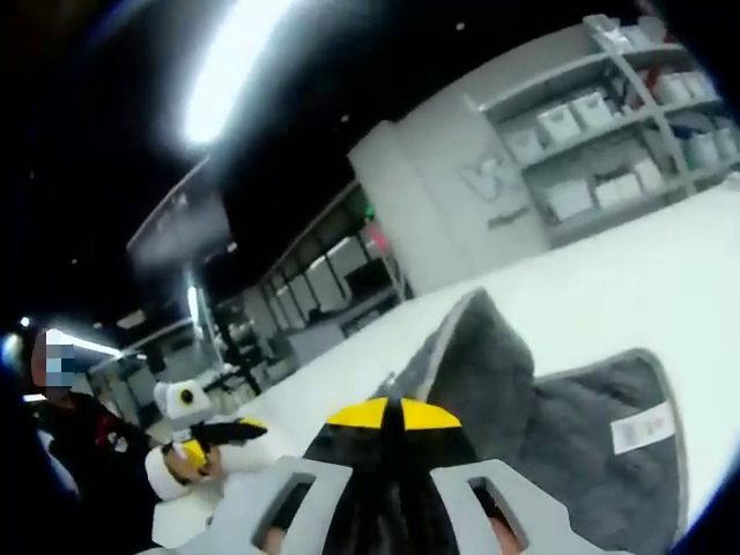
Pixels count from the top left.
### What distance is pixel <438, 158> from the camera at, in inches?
96.2 in.

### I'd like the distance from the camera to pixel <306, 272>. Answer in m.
5.252 m.

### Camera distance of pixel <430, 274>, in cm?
278.8 cm.

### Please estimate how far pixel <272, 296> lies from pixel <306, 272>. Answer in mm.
1785 mm.

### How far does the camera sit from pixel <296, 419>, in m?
0.406 m.

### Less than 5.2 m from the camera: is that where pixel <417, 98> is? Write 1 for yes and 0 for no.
1

